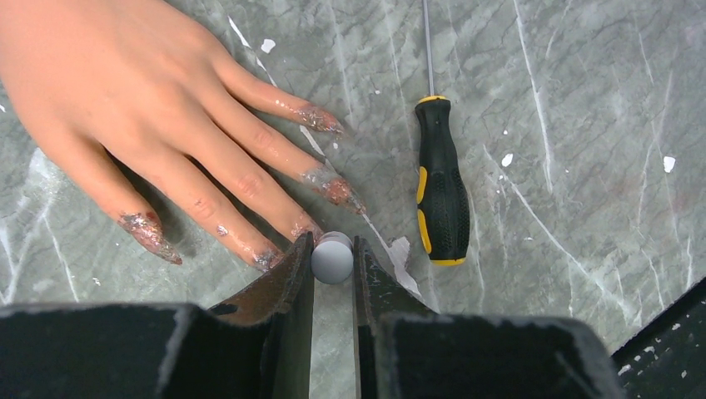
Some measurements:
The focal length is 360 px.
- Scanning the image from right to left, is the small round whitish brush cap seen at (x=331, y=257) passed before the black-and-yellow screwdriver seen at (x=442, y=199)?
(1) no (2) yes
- (1)
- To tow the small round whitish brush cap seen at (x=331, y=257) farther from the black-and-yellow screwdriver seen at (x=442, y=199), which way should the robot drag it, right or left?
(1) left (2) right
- (1)
